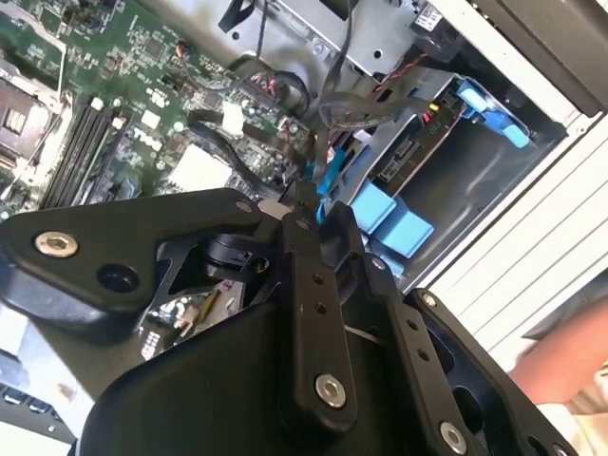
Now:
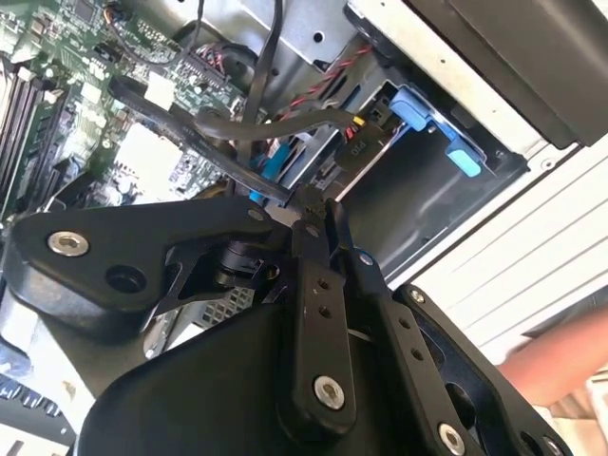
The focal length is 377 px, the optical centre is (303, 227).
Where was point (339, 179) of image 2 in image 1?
[412, 159]
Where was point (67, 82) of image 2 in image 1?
[131, 110]
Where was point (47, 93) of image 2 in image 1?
[115, 120]
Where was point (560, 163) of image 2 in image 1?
[590, 129]
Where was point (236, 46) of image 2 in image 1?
[285, 72]
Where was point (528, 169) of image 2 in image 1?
[567, 135]
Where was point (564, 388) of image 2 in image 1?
[575, 384]
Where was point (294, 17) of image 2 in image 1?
[358, 38]
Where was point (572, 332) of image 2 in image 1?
[573, 329]
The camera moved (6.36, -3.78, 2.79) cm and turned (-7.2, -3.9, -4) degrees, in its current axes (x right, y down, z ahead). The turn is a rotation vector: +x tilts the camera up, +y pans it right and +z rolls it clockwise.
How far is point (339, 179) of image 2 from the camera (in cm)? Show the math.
In image 1: (412, 159)
Lens distortion: small
With the camera's turn undone = (412, 159) rotated by (7.2, 3.9, 4) degrees = (451, 116)
Parallax in x = 451 − 339 = 112 px
Pixels from centre = 451 − 303 = 148 px
Depth = (focal length × move right − pixels from centre × move ahead) / parallax = (377 × 6.36 − 148 × 2.79) / 112 = (2397.72 − 412.92) / 112 = 1984.8 / 112 = 17.7 cm
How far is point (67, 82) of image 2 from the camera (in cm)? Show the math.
In image 1: (131, 110)
Lens distortion: small
With the camera's turn undone = (131, 110) rotated by (7.2, 3.9, 4) degrees = (164, 49)
Parallax in x = 164 − 67 = 97 px
Pixels from centre = 164 − 303 = -139 px
Depth = (focal length × move right − pixels from centre × move ahead) / parallax = (377 × 6.36 − (-139) × 2.79) / 97 = (2397.72 − (-387.81)) / 97 = 2785.53 / 97 = 28.7 cm
